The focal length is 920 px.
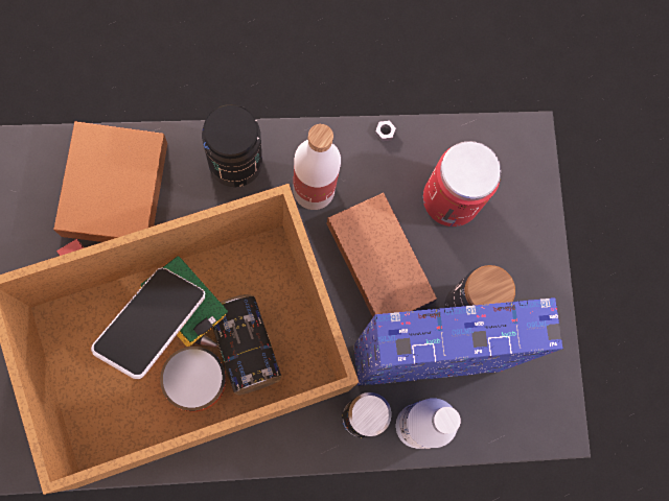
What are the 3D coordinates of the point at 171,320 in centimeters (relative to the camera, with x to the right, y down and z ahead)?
(-19.8, 8.6, 112.2)

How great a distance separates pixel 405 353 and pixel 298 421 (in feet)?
1.057

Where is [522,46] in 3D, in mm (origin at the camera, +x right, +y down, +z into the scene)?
(476, -519, 2314)

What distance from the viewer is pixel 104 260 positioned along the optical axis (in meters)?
1.151

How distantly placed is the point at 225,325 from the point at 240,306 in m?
0.032

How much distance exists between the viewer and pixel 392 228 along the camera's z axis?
127.5 centimetres

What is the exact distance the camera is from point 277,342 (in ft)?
4.147

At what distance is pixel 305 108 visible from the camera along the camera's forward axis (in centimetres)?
224.4

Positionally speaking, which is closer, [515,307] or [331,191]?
[515,307]

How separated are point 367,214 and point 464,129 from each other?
0.208 metres

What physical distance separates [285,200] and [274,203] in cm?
3.4

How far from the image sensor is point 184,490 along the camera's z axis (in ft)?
6.681

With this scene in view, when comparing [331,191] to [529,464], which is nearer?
[331,191]

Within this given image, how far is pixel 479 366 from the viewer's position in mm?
1132

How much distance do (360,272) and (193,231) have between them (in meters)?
0.240

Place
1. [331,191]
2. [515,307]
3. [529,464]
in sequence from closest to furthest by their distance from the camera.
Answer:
1. [515,307]
2. [331,191]
3. [529,464]

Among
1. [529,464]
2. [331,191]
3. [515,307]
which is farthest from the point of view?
[529,464]

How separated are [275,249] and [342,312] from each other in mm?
129

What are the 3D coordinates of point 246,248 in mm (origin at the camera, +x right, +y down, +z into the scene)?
(-124, -2, 1290)

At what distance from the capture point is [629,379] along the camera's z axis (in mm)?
2146

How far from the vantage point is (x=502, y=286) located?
1.149m

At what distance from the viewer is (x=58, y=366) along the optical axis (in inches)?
48.83
